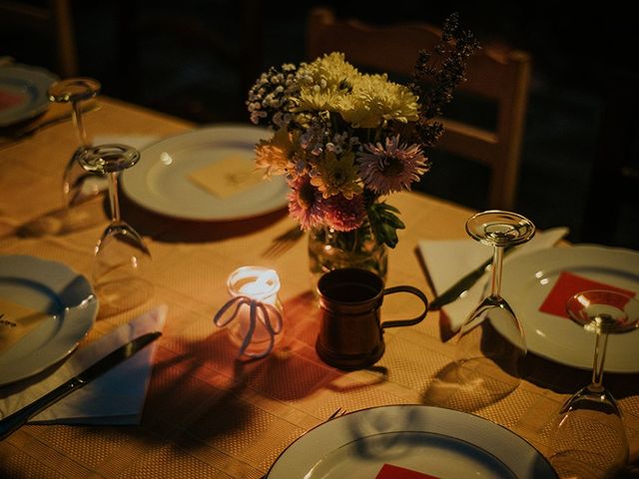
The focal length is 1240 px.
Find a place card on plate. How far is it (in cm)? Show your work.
Position in the image: (571, 289)
Edge pixels: (539, 306), (633, 291)
Size in pixels = √((633 − 539)² + (306 − 291)²) = 95 px
Physical size ≈ 10.6 cm
Distance from the camera = focal length × physical size ÷ size in pixels = 1240 × 10.6 ÷ 95 = 138.4 cm
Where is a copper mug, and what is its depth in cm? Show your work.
Position in the image: (355, 317)
Edge pixels: (336, 366), (373, 272)
Size in pixels = √((373 − 336)² + (366 − 272)²) = 101 px
Physical size ≈ 10.4 cm
Distance from the camera = focal length × physical size ÷ size in pixels = 1240 × 10.4 ÷ 101 = 127.7 cm
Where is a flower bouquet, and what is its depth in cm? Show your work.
Position in the image: (352, 144)
Edge pixels: (311, 267), (454, 14)
Size in pixels = √((454 − 311)² + (267 − 14)²) = 291 px
Physical size ≈ 29.3 cm
Distance from the camera = focal length × physical size ÷ size in pixels = 1240 × 29.3 ÷ 291 = 124.9 cm
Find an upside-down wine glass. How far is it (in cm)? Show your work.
Position in the image: (493, 315)
Edge pixels: (485, 403), (501, 212)
Size in pixels = √((501 − 485)² + (403 − 212)²) = 192 px
Physical size ≈ 19.6 cm
Distance from the camera = focal length × physical size ÷ size in pixels = 1240 × 19.6 ÷ 192 = 126.6 cm
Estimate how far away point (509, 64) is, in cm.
163.4
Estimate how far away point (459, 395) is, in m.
1.25
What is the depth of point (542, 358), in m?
1.29
